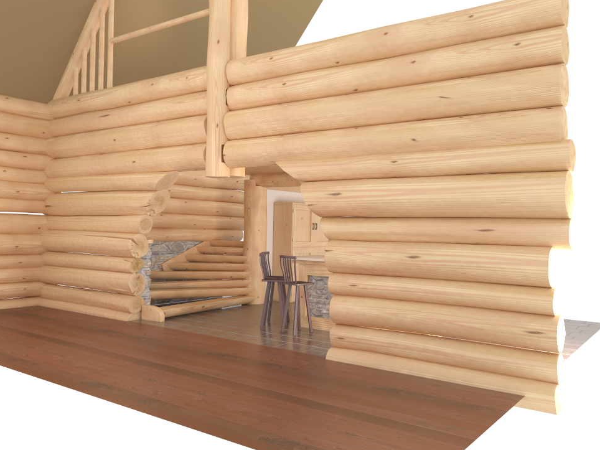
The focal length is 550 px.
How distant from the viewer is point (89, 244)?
430 inches

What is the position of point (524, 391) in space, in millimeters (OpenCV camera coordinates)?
(2449, 1814, 5992)

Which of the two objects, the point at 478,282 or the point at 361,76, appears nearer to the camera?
the point at 478,282

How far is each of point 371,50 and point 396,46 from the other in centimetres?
36

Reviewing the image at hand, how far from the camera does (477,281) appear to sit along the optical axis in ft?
21.3

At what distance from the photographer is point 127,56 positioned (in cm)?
1262

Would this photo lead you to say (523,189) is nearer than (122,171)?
Yes

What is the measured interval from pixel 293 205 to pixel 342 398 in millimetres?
7875

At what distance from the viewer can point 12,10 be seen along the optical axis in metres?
10.4

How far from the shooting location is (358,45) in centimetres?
746

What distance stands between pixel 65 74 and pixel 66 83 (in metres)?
0.18

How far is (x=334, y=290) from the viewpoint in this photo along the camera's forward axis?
7.61m

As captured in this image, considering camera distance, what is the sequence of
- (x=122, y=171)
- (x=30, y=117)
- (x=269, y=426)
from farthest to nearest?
1. (x=30, y=117)
2. (x=122, y=171)
3. (x=269, y=426)

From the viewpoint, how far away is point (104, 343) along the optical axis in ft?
27.3

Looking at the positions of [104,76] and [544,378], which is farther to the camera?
[104,76]

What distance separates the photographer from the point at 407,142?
22.9 ft

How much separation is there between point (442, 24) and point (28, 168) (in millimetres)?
9171

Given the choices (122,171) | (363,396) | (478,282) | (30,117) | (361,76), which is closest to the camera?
(363,396)

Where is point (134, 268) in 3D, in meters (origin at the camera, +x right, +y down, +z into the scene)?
(-3.09, 0.81, 10.35)

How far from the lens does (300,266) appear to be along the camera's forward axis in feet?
32.8

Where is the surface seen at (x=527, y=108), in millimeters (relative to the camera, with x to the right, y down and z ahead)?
(2604, -1332, 6287)

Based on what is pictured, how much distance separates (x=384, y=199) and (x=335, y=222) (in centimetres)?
93

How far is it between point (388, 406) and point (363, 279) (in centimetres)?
210
